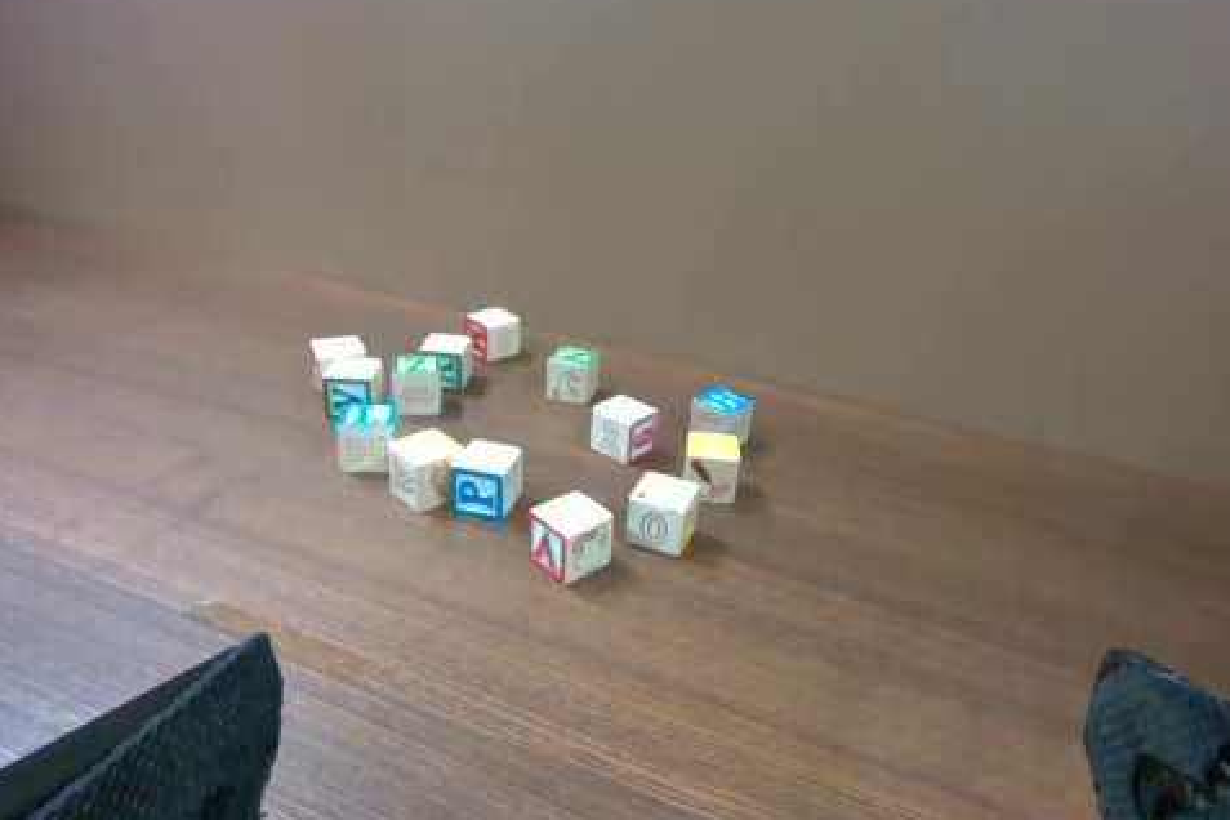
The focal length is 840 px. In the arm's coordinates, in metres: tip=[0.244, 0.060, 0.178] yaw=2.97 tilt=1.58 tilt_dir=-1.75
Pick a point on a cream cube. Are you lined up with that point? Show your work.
Cream cube: pixel (661, 514)
Spot straight below the gripper: below the image
Offset right in the image ~ 0.005 m
Offset up in the image ~ 0.287 m
Image right, in the arm's axes = (cos(yaw), sin(yaw)) = (cos(2.97), sin(2.97)) = (-0.985, 0.171)
Image up, in the arm's axes = (-sin(yaw), cos(yaw)) = (-0.171, -0.985)
Move = offset right * image right + offset up * image up = 0.005 * (-0.985, 0.171) + 0.287 * (-0.171, -0.985) = (-0.054, -0.282) m
Target = tip + move = (0.244, 0.060) + (-0.054, -0.282) = (0.190, -0.222) m
Distance to move = sqrt((-0.054)**2 + (-0.282)**2) = 0.287 m
Lined up (within 0.02 m)? 0.287 >= 0.02, so no
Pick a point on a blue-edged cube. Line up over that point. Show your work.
Blue-edged cube: pixel (364, 419)
Spot straight below the gripper: below the image
Offset right in the image ~ -0.165 m
Offset up in the image ~ 0.347 m
Image right, in the arm's axes = (cos(yaw), sin(yaw)) = (cos(2.97), sin(2.97)) = (-0.985, 0.171)
Image up, in the arm's axes = (-sin(yaw), cos(yaw)) = (-0.171, -0.985)
Move = offset right * image right + offset up * image up = -0.165 * (-0.985, 0.171) + 0.347 * (-0.171, -0.985) = (0.103, -0.370) m
Target = tip + move = (0.244, 0.060) + (0.103, -0.370) = (0.347, -0.310) m
Distance to move = sqrt(0.103**2 + (-0.370)**2) = 0.384 m
Lined up before the move (within 0.02 m)? 0.384 >= 0.02, so no
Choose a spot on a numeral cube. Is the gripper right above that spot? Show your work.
Numeral cube: pixel (571, 542)
Spot straight below the gripper: below the image
Offset right in the image ~ -0.036 m
Offset up in the image ~ 0.255 m
Image right, in the arm's axes = (cos(yaw), sin(yaw)) = (cos(2.97), sin(2.97)) = (-0.985, 0.171)
Image up, in the arm's axes = (-sin(yaw), cos(yaw)) = (-0.171, -0.985)
Move = offset right * image right + offset up * image up = -0.036 * (-0.985, 0.171) + 0.255 * (-0.171, -0.985) = (-0.008, -0.257) m
Target = tip + move = (0.244, 0.060) + (-0.008, -0.257) = (0.236, -0.197) m
Distance to move = sqrt((-0.008)**2 + (-0.257)**2) = 0.257 m
Lined up (within 0.02 m)? 0.257 >= 0.02, so no
